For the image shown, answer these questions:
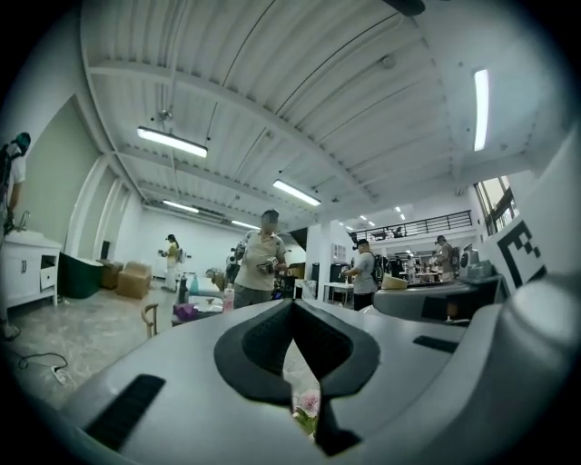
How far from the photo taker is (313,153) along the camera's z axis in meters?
1.79

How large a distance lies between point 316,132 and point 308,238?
11.659ft

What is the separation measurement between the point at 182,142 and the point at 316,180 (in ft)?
7.98

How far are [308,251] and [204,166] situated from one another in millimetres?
3833

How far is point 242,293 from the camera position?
123.5 centimetres

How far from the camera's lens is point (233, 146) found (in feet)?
6.38

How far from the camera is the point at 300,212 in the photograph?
404.7 centimetres

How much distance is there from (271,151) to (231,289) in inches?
82.56

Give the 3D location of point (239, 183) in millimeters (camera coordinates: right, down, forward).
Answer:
(-1212, -1093, 2974)

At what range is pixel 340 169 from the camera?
2.15 metres

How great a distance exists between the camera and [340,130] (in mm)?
1551

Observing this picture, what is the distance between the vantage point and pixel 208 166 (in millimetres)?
2416

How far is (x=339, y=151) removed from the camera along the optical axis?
6.264ft

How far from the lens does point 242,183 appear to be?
9.911 feet

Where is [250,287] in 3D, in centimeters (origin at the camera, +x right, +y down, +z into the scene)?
(-39.9, 54.6, 123.7)

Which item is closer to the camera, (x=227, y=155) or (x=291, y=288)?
(x=227, y=155)

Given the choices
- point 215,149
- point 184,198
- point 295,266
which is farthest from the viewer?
point 295,266

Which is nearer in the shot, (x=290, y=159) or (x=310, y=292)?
(x=290, y=159)

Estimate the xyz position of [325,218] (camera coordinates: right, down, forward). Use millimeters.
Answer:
(1045, -387, 4139)

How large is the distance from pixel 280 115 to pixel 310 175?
1.31m

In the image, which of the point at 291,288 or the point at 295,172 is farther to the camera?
the point at 291,288

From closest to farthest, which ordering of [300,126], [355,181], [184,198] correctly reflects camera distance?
[300,126] → [355,181] → [184,198]

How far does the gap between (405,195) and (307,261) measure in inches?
134.85
